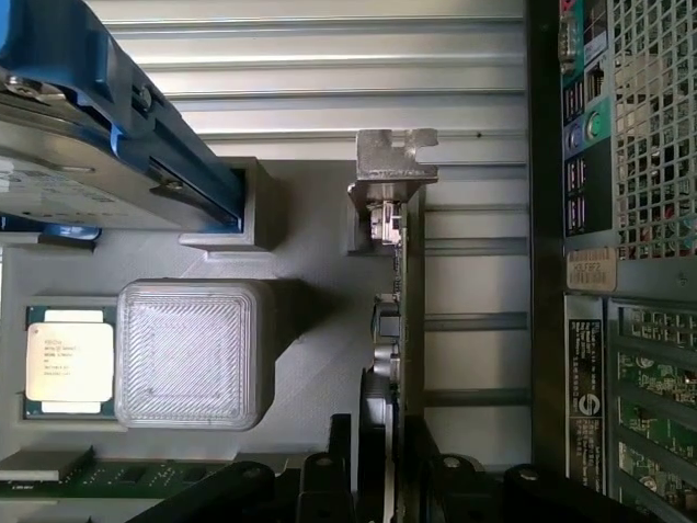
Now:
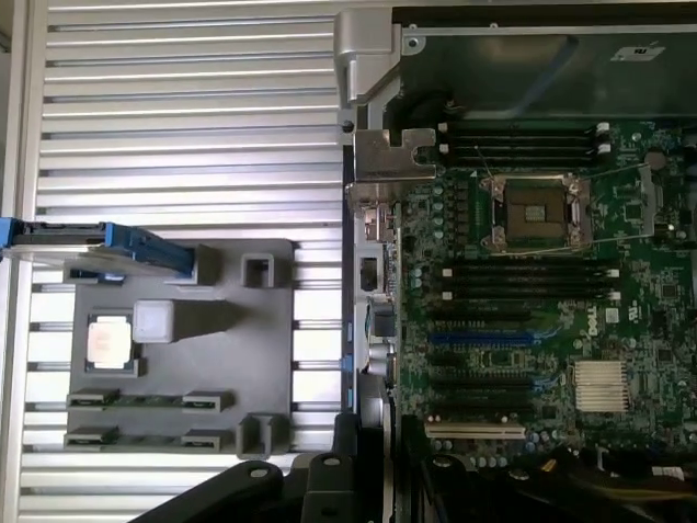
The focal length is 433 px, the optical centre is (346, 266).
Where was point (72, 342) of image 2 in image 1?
[0, 362]
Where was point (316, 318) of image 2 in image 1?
[465, 310]
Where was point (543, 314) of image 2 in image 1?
out of view
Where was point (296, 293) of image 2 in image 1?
[430, 264]
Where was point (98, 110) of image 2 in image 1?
out of view
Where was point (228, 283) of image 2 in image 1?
[305, 246]
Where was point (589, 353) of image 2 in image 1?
out of view
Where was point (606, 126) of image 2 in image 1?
out of view
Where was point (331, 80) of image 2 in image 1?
out of view
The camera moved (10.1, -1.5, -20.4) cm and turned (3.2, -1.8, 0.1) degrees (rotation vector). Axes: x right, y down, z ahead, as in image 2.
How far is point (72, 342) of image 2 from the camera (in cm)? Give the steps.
In image 1: (0, 362)
Lens distortion: small
Without the rotation = (0, 362) rotated by (-3.2, 1.8, -0.1) degrees = (17, 386)
Shift in x = 17 - 72 = -55 px
Pixels from centre = 17 - 346 = -329 px
Depth = (focal length · move right - pixels from centre · move ahead) / shift = (433 · 10.1 - (-329) · (-20.4)) / (-55) = (4373.3 - 6711.6) / (-55) = -2338.3 / (-55) = 42.5 cm
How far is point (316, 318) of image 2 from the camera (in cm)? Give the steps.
In image 1: (465, 310)
Lens distortion: small
Without the rotation = (465, 310) rotated by (-3.2, 1.8, -0.1) degrees = (481, 335)
Shift in x = 481 - 316 = 165 px
Pixels from centre = 481 - 346 = 135 px
Depth = (focal length · move right - pixels from centre · move ahead) / shift = (433 · 10.1 - 135 · (-20.4)) / 165 = (4373.3 - (-2754)) / 165 = 7127.3 / 165 = 43.2 cm
